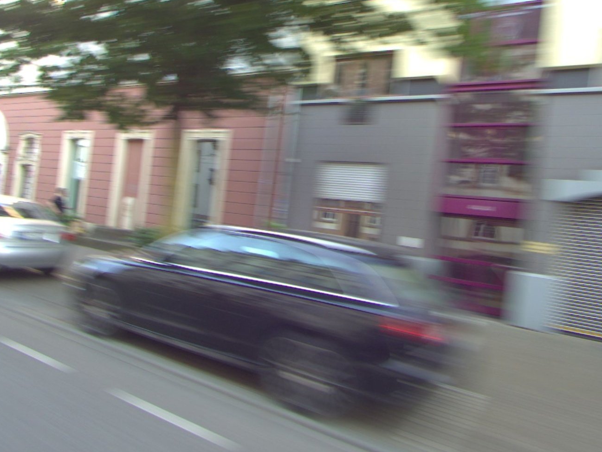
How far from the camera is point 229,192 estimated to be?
1321cm

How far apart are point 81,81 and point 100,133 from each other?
8193mm

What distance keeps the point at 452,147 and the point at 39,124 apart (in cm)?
1617

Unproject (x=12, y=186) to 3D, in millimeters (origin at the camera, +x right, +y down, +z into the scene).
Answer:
(-12202, -1602, 19423)

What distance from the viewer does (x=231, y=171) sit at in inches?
520

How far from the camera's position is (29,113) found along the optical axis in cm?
1910

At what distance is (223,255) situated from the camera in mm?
4628

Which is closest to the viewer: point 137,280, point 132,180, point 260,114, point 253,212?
point 137,280

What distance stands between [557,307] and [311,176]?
6237 mm

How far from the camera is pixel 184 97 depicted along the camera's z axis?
7201 mm

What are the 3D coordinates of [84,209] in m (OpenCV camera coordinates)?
(-7.89, -0.57, 16.73)

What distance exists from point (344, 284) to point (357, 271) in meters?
0.22

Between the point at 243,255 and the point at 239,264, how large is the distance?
10 centimetres

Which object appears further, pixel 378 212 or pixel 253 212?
pixel 253 212

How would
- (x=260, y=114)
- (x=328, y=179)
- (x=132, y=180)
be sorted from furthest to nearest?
(x=132, y=180) → (x=328, y=179) → (x=260, y=114)

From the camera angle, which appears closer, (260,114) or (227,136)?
(260,114)

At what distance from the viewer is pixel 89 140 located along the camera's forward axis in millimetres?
16794

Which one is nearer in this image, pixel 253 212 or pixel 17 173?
pixel 253 212

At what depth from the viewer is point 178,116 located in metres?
7.56

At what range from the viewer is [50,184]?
17.9m

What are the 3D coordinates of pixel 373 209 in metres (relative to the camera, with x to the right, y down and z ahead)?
(1.80, -0.40, 11.35)

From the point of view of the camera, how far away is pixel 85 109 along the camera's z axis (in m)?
10.2

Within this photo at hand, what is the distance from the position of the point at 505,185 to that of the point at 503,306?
10.7 feet
